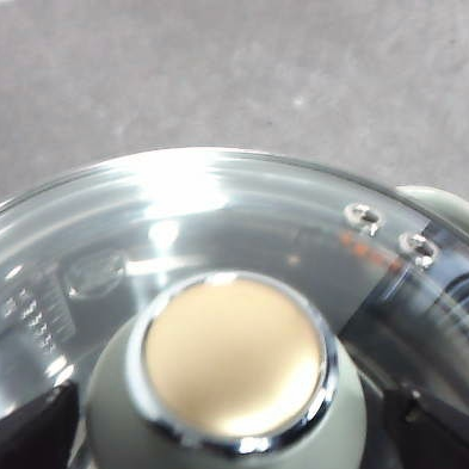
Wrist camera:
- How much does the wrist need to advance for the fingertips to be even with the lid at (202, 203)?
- roughly 4.2in
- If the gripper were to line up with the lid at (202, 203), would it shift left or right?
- left
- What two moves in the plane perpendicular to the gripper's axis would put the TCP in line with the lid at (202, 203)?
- left by 0.5in / up by 1.0in
